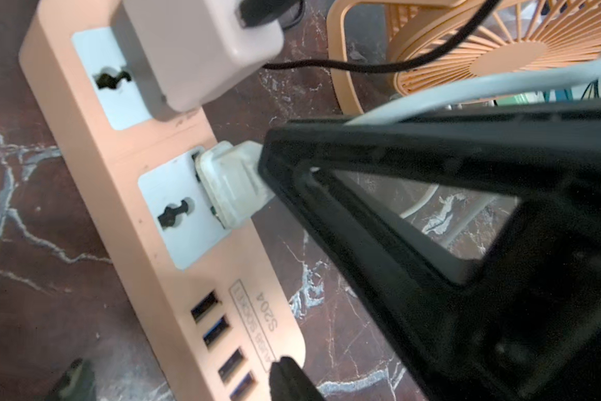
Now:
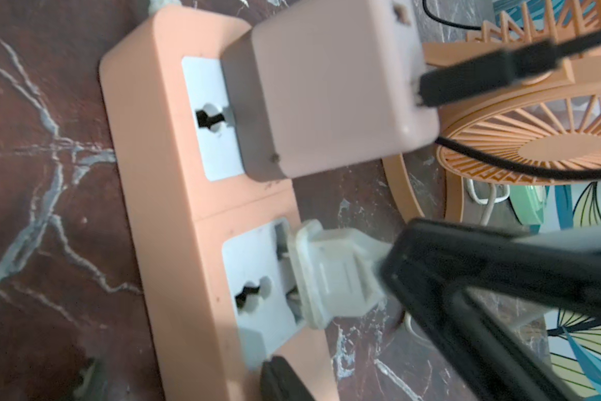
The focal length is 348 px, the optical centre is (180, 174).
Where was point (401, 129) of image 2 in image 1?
moved
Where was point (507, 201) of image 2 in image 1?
hidden
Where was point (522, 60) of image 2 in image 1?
moved
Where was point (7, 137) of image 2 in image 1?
out of view
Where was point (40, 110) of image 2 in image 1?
out of view
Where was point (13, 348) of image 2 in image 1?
out of view
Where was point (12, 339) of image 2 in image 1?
out of view
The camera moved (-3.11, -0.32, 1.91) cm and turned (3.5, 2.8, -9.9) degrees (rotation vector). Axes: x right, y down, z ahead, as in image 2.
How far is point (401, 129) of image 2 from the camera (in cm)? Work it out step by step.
Match in image 1: it moved, so can't triangulate
Estimated depth ≈ 7.5 cm
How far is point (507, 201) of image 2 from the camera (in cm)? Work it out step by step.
Match in image 1: hidden, so can't triangulate
Estimated depth ≈ 46.4 cm
